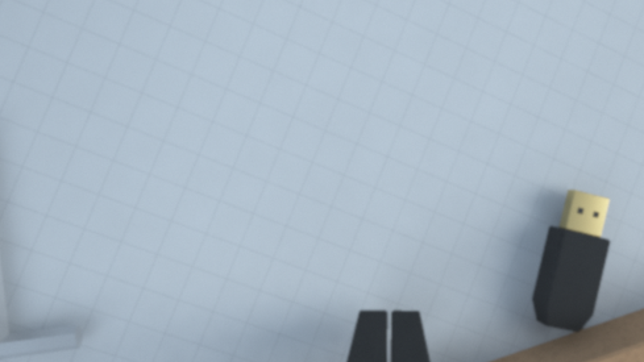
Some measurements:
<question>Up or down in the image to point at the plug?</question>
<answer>up</answer>
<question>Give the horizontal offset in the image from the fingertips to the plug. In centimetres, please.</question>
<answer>right: 5.4</answer>
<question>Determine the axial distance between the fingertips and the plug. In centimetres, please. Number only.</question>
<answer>1.5</answer>
